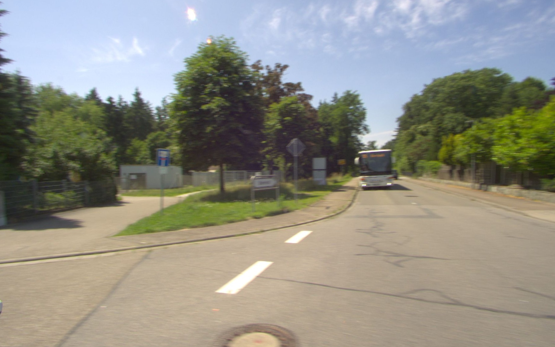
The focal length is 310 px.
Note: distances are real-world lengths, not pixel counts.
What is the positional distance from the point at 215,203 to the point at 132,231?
7591mm

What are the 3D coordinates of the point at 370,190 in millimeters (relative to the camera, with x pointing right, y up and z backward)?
(7521, -1370, -25093)

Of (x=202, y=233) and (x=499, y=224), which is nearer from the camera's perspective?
(x=202, y=233)

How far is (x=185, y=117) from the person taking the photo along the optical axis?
18609 mm

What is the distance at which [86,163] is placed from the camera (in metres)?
19.0

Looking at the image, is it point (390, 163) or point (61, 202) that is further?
point (390, 163)

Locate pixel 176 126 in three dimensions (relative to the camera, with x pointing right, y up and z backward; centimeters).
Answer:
(-650, 292, -1991)

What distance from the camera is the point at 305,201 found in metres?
14.2

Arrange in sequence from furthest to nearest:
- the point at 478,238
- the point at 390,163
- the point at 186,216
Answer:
the point at 390,163 > the point at 186,216 > the point at 478,238

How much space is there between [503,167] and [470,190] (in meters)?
2.59

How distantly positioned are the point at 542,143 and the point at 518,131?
1778 mm

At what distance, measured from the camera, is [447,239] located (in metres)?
6.90

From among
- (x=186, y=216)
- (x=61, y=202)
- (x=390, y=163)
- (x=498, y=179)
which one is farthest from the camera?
(x=390, y=163)

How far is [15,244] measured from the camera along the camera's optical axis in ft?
23.1

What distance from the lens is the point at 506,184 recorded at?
19.8m

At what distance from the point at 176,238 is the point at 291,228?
10.3 ft

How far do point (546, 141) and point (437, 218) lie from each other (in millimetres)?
8916

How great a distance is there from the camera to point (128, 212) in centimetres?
1441

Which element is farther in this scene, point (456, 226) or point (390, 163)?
point (390, 163)

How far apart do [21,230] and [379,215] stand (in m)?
11.7

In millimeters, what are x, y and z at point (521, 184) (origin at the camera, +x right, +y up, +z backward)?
(14438, -599, -18349)

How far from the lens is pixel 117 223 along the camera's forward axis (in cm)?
1069

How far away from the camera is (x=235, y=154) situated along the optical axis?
17.3 metres
